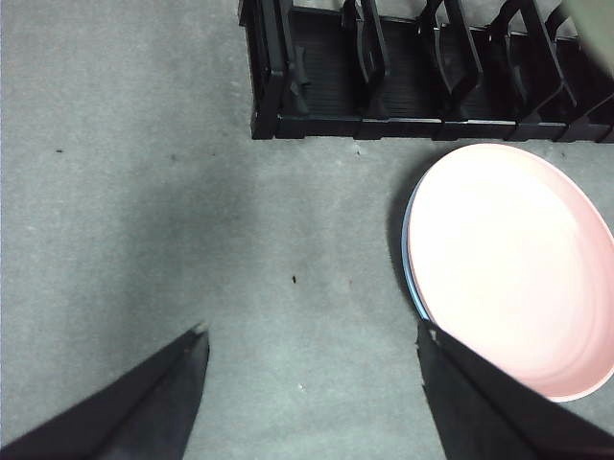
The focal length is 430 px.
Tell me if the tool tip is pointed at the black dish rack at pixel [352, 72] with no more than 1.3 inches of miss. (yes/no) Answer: no
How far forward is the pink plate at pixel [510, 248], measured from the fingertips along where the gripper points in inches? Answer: 9.3
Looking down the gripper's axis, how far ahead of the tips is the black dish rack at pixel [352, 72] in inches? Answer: 11.8
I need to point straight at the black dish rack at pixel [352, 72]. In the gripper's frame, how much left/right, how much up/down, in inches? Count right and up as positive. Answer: [1.3, 2.6]
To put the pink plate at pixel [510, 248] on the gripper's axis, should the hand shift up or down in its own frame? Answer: down
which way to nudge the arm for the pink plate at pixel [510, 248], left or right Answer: right
